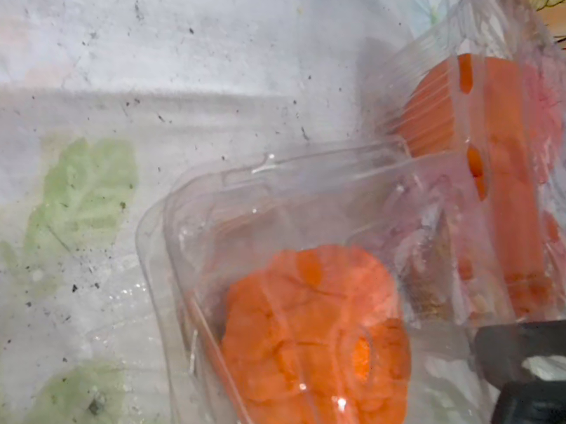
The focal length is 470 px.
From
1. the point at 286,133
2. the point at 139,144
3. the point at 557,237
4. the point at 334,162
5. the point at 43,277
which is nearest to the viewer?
the point at 43,277

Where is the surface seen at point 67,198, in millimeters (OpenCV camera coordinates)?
(-63, -4, 131)

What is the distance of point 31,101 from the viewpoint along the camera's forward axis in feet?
0.424

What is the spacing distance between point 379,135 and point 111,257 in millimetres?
187

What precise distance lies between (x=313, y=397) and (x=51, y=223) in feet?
0.284

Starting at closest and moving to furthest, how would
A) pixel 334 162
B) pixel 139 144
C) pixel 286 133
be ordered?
pixel 139 144
pixel 286 133
pixel 334 162

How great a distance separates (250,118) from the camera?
0.681ft

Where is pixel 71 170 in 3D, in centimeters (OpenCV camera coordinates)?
(-6.4, -1.2, 13.4)

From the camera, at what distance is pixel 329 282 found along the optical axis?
147mm

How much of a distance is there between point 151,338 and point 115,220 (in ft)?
0.121

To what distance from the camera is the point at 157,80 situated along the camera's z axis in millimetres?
171

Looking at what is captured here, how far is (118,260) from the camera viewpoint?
140 millimetres

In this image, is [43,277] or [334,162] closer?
[43,277]

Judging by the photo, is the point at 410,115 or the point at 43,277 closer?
the point at 43,277

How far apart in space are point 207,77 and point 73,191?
8.0 centimetres

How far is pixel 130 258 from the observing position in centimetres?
14.3

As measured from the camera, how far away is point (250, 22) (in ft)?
0.734

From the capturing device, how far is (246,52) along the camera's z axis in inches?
8.52

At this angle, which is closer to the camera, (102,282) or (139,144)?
(102,282)

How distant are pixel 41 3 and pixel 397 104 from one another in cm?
21.8

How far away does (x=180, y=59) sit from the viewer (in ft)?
0.600

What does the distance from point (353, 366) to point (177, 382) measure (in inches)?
2.10

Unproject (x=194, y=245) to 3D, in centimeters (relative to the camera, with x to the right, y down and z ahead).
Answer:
(-3.1, 1.1, 16.5)
